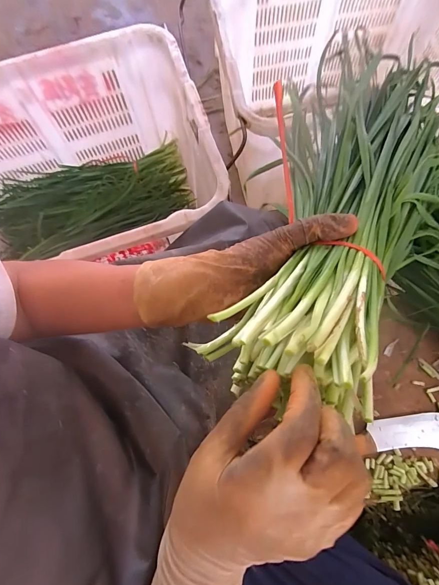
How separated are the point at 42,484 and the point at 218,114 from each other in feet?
3.929

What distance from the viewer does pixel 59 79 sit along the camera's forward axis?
756 mm

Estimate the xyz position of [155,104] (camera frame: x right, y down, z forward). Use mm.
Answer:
(-165, -474, 893)

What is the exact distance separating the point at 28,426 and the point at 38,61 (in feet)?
2.671

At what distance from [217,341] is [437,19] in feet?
3.965

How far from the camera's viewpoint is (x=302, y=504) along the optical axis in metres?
0.126

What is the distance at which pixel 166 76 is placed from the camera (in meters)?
0.804

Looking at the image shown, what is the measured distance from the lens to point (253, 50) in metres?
0.998

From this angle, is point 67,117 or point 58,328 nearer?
point 58,328

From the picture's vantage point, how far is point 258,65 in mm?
1032

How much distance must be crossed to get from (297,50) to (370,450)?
1.116 meters

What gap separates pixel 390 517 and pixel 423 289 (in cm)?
58.6

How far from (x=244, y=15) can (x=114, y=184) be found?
0.555 meters

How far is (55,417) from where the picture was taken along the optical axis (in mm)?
229

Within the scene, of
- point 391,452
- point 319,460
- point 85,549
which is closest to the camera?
point 319,460

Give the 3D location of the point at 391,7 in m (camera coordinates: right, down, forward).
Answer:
(0.474, -0.756, 0.950)

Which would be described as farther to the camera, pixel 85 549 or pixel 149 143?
pixel 149 143

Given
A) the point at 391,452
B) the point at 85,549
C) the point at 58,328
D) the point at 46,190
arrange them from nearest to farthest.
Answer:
the point at 85,549 < the point at 58,328 < the point at 391,452 < the point at 46,190

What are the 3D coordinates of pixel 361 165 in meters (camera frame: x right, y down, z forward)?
(0.125, -0.105, 0.283)

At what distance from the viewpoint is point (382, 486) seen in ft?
1.376

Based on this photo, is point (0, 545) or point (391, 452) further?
point (391, 452)

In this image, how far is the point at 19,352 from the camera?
0.248 metres

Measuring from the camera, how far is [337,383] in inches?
6.62
